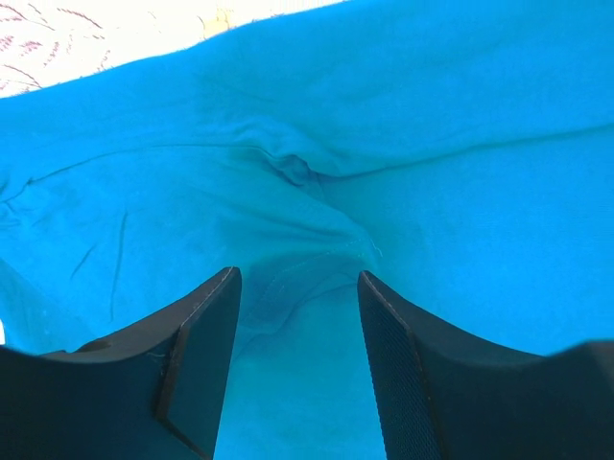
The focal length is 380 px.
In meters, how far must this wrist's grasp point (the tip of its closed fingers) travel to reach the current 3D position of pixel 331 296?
0.050

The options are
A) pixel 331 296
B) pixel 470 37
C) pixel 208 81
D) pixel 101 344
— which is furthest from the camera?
pixel 331 296

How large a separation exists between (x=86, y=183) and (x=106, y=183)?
13 millimetres

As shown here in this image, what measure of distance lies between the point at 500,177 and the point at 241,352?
159mm

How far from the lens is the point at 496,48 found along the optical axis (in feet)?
0.489

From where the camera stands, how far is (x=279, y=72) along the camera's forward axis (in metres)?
0.169

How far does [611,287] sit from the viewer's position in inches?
6.51

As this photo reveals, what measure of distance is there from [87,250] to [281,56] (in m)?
0.152

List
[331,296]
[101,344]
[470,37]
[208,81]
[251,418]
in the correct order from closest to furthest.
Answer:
[101,344], [470,37], [208,81], [331,296], [251,418]

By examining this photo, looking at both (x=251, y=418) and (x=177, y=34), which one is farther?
(x=251, y=418)

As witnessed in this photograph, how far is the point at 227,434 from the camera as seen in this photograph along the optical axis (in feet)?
0.747

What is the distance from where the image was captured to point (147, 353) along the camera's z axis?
6.8cm

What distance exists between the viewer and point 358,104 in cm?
16.6

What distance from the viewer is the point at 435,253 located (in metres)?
0.178

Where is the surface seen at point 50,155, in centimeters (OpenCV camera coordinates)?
(-13.7, -4.3, 20.4)

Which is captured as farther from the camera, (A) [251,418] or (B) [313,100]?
(A) [251,418]

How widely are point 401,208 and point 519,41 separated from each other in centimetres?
8.1

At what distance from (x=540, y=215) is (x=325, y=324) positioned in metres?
0.113

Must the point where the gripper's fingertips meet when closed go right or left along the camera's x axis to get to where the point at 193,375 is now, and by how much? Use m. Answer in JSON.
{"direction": "left", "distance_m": 0.024}

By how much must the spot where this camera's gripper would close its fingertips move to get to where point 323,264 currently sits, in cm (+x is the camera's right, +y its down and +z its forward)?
(1.3, -0.4, 2.8)

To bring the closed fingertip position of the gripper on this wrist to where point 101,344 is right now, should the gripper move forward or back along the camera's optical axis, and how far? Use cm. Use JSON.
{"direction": "back", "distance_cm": 7.3}

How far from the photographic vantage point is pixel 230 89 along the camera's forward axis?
0.173m

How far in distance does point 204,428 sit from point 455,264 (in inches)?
5.15

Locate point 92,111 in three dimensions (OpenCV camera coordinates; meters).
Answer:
(-0.105, -0.062, 0.190)

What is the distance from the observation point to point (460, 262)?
0.579 ft

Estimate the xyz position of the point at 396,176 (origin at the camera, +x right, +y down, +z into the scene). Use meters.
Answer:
(0.045, -0.026, 0.173)
